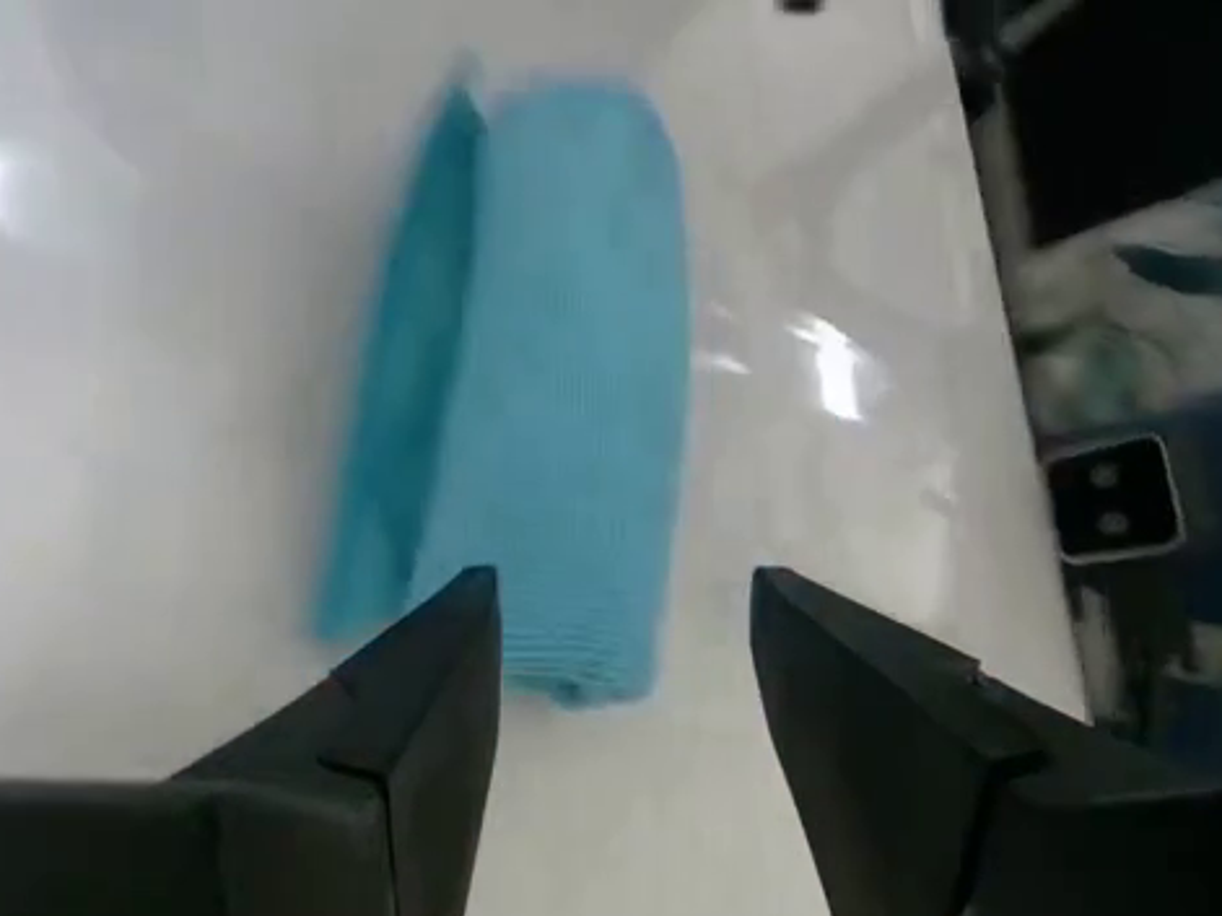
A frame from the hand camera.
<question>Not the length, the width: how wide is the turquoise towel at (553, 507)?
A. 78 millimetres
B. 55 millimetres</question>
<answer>B</answer>
